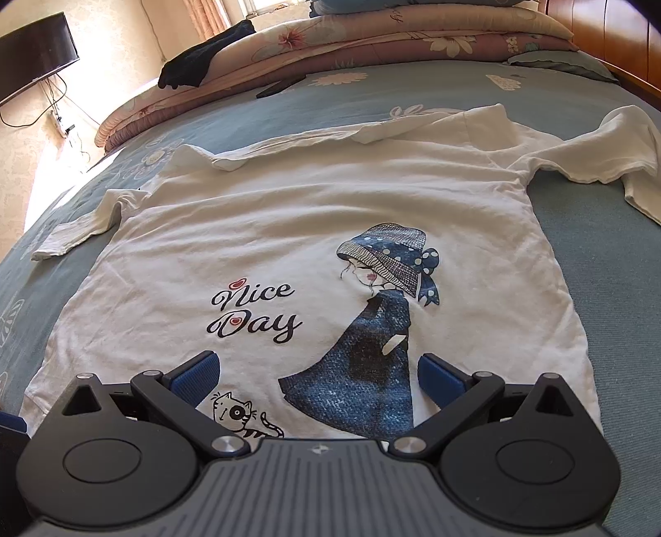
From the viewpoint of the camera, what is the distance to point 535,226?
0.597 ft

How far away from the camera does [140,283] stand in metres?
0.251

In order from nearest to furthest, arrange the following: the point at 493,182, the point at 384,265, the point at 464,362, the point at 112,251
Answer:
the point at 464,362
the point at 384,265
the point at 493,182
the point at 112,251

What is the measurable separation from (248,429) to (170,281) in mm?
159

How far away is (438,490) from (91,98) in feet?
7.647

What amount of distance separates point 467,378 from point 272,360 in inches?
4.30

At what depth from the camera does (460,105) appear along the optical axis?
387 millimetres

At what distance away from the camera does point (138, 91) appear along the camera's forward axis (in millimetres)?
943

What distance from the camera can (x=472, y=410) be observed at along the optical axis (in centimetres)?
6.6

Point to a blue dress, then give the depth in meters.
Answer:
(371,372), 0.152 meters

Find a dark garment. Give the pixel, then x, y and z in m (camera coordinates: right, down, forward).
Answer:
(206, 56), at (-0.404, -0.715, 0.790)

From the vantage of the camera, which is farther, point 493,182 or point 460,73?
point 460,73

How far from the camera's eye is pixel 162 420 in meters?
0.066

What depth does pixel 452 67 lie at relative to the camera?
0.616m

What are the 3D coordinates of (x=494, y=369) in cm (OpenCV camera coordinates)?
(8.4, 5.0, 13.4)

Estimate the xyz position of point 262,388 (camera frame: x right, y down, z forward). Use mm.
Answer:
(-37, 65, 157)

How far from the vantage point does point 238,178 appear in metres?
0.359

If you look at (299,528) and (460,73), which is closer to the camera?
(299,528)

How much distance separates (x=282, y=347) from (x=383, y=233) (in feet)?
0.356

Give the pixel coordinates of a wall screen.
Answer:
[37, 53]
